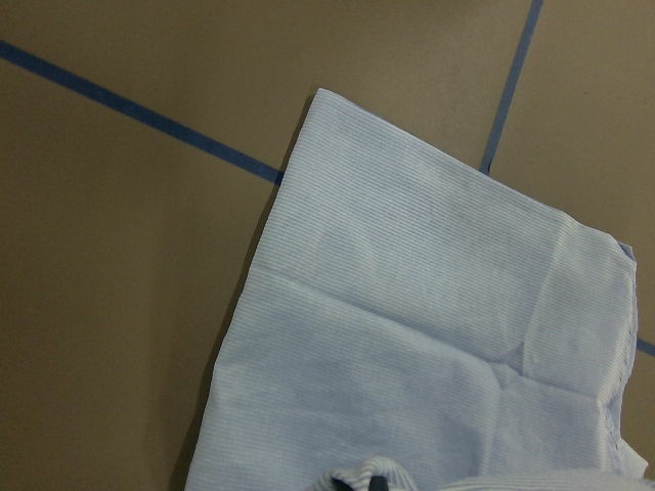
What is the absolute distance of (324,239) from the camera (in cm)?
33.7

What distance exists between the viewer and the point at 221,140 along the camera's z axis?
0.324m

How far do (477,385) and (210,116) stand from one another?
278 millimetres

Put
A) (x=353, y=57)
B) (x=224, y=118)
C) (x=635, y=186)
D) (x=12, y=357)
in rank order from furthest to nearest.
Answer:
(x=635, y=186)
(x=353, y=57)
(x=224, y=118)
(x=12, y=357)

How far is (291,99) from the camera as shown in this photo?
13.39 inches

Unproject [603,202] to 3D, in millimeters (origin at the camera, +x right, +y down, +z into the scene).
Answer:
(243, -41, 419)

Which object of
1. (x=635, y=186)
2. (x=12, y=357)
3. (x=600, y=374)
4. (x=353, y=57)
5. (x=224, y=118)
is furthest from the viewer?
(x=635, y=186)

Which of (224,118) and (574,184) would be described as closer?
(224,118)

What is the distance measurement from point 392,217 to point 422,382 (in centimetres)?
12.3

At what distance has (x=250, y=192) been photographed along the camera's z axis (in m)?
0.329

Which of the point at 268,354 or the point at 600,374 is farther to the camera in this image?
the point at 600,374

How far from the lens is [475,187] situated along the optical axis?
0.378 meters

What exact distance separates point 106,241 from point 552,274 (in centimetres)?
33.6

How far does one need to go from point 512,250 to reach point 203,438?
0.272m

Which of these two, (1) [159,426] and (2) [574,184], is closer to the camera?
(1) [159,426]

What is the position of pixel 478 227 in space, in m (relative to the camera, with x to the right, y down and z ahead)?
(0.119, -0.016, 0.378)

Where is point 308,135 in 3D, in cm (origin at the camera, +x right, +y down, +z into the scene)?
(-1.4, -8.0, 33.9)

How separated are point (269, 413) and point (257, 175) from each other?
0.162m

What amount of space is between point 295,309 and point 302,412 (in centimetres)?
6.9

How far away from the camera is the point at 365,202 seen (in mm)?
348

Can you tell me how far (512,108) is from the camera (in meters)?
0.395

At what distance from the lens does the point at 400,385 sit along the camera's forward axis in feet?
1.126

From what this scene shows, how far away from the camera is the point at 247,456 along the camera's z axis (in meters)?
0.308
